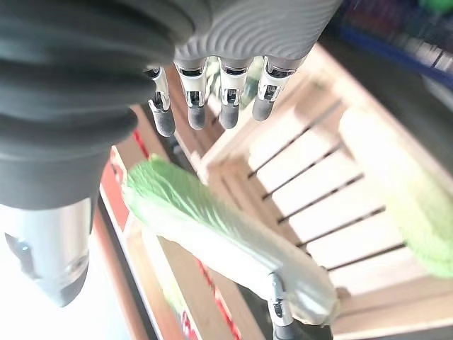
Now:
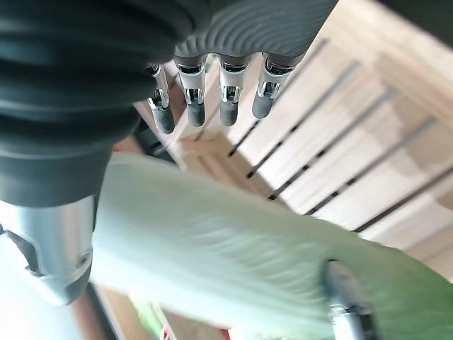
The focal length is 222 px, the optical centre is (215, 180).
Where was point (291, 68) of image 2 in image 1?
on the gripper
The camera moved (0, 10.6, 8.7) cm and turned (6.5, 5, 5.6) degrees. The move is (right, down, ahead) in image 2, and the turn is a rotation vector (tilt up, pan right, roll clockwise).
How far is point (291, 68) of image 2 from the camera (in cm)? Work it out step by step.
Match in image 1: it moves with the camera, so can't triangulate
Depth by eye ≈ 11.4 cm
